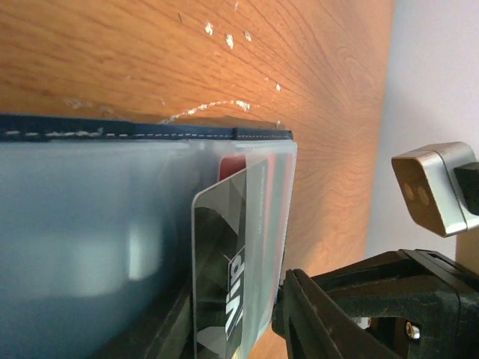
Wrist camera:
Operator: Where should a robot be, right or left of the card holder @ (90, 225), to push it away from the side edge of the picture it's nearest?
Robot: left
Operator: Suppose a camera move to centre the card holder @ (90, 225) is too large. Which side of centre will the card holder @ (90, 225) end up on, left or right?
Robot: right
